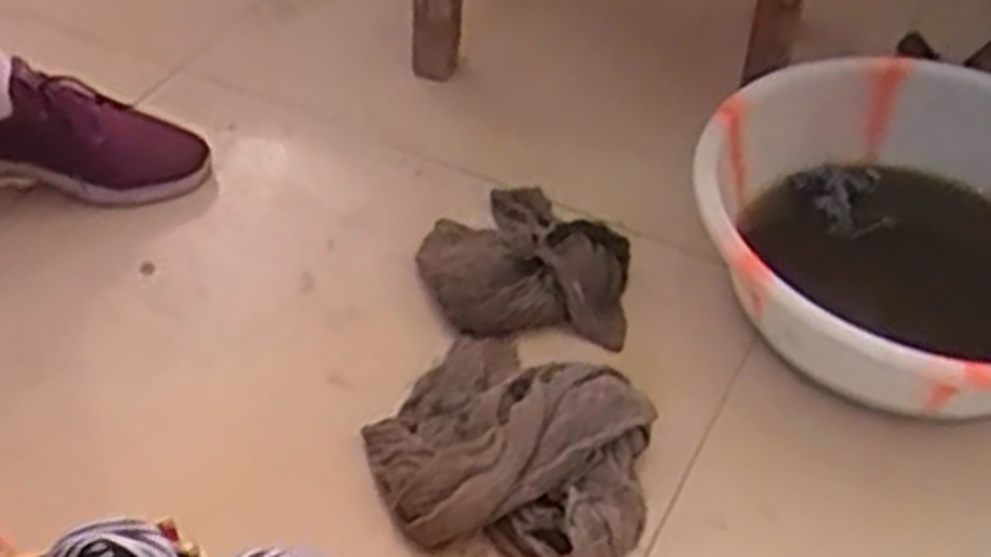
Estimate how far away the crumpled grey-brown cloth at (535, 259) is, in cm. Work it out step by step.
Endpoints: (414, 260), (630, 260)
Physical size ~ 16.9 cm
Size in pixels = 630 - 414 = 216 px
Focal length ~ 1160 px
Depth = focal length * physical size / size in pixels = 1160 * 16.9 / 216 = 90.8 cm
